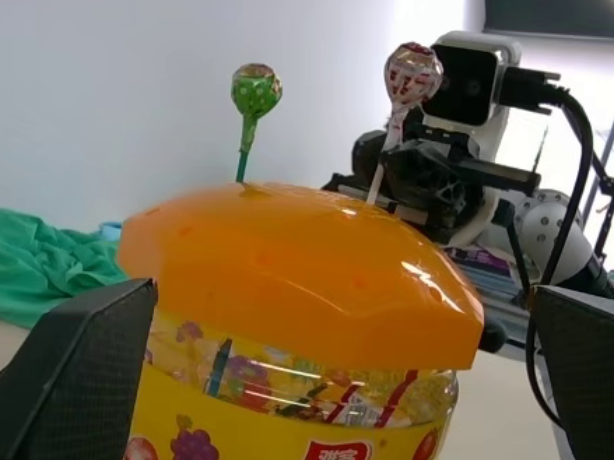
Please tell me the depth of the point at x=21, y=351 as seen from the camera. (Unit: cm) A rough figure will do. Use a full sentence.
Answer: The range from the camera to the point at x=21, y=351 is 7 cm.
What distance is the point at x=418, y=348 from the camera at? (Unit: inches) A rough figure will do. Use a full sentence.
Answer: The range from the camera to the point at x=418, y=348 is 6 in.
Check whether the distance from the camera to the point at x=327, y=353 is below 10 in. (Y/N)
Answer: Y
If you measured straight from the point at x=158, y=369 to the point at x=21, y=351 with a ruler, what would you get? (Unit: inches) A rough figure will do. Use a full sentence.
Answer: A string stretched from the point at x=158, y=369 to the point at x=21, y=351 would measure 4 in.
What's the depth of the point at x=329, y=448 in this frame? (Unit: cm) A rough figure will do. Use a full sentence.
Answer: The point at x=329, y=448 lies at roughly 15 cm from the camera.
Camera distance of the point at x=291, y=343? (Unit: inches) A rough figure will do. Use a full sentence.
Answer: The point at x=291, y=343 sits 6 in from the camera.
